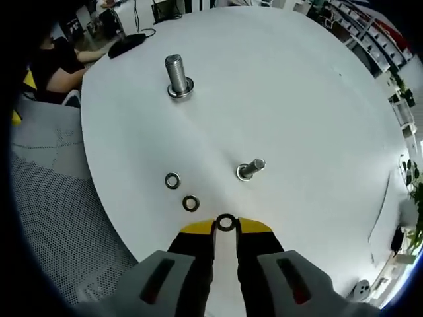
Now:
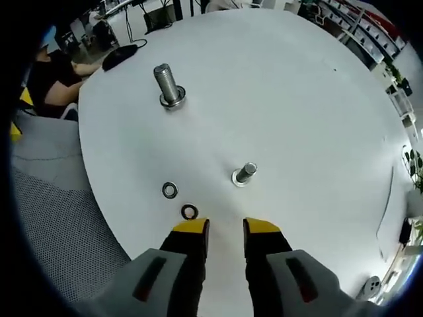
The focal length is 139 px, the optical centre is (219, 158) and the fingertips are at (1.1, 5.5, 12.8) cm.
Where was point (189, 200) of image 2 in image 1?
[191, 192]
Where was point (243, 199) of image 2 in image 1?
[247, 195]
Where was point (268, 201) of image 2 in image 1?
[270, 197]
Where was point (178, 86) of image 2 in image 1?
[187, 78]
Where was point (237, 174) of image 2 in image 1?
[242, 169]
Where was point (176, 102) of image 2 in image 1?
[184, 93]
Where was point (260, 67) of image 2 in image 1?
[267, 64]
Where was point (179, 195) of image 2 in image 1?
[181, 186]
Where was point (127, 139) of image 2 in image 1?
[131, 128]
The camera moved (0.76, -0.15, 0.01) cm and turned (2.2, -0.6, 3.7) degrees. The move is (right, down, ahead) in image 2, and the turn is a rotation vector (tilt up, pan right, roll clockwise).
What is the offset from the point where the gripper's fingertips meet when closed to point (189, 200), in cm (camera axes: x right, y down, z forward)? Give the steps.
Match in image 1: (191, 192)
Lens distortion: small
Without the rotation = (191, 192) rotated by (-2.2, 0.6, -3.7) degrees = (195, 199)
Shift in x = 195 - 189 = 6 px, too small to triangulate
Depth ≈ 15.0 cm
Right of the camera ≈ -3.4 cm
Down from the camera ≈ 4.8 cm
Offset = (right, down, depth) - fingertips = (-3.4, 4.8, 15.0) - (1.1, 5.5, 12.8) = (-4.5, -0.7, 2.2) cm
If I closed now, would that point be between the fingertips? no
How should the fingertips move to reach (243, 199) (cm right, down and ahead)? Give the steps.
Match in image 1: (247, 195)
Lens distortion: small
Without the rotation = (247, 195) rotated by (-2.2, 0.6, -3.7) degrees = (251, 199)
Shift in x = 251 - 243 = 8 px, too small to triangulate
Depth ≈ 15.0 cm
Right of the camera ≈ 2.7 cm
Down from the camera ≈ 4.7 cm
Offset = (right, down, depth) - fingertips = (2.7, 4.7, 15.0) - (1.1, 5.5, 12.8) = (1.6, -0.8, 2.2) cm
If I closed now, would that point be between the fingertips? no
